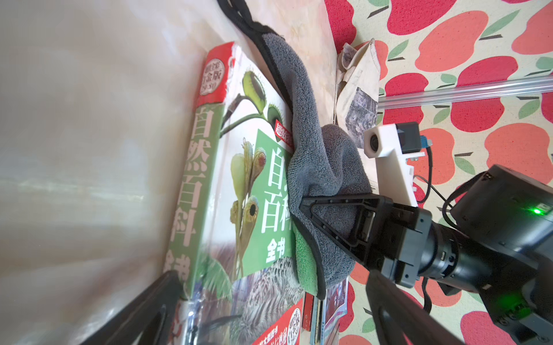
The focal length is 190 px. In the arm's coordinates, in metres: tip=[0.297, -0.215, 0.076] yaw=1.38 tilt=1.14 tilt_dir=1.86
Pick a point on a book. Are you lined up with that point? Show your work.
Book: at (231, 239)
Spot straight below the gripper: (218, 261)
Gap right in the picture ≈ 0.011 m
Gap up in the picture ≈ 0.009 m
Picture right, in the arm's axes = (cos(yaw), sin(yaw)) = (cos(1.38), sin(1.38)) = (0.190, 0.982)
Picture up, in the arm's axes = (-sin(yaw), cos(yaw)) = (-0.982, 0.190)
Move = gap right * picture right + gap up * picture up = 0.011 * (0.190, 0.982) + 0.009 * (-0.982, 0.190) = (-0.007, 0.013) m
New position = tip + move = (0.297, -0.215) + (-0.007, 0.013) = (0.290, -0.202) m
Distance to move = sqrt((-0.007)^2 + 0.013^2) = 0.015 m
Lined up (within 0.02 m)? 0.015 < 0.02, so yes
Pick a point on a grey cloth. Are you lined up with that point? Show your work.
Grey cloth: at (325, 168)
Spot straight below the gripper: (218, 261)
Gap right in the picture ≈ 0.108 m
Gap up in the picture ≈ 0.048 m
Picture right, in the arm's axes = (cos(yaw), sin(yaw)) = (cos(1.38), sin(1.38)) = (0.190, 0.982)
Picture up, in the arm's axes = (-sin(yaw), cos(yaw)) = (-0.982, 0.190)
Move = gap right * picture right + gap up * picture up = 0.108 * (0.190, 0.982) + 0.048 * (-0.982, 0.190) = (-0.027, 0.115) m
New position = tip + move = (0.297, -0.215) + (-0.027, 0.115) = (0.270, -0.100) m
Distance to move = sqrt((-0.027)^2 + 0.115^2) = 0.118 m
Lined up (within 0.02 m)? 0.118 >= 0.02, so no
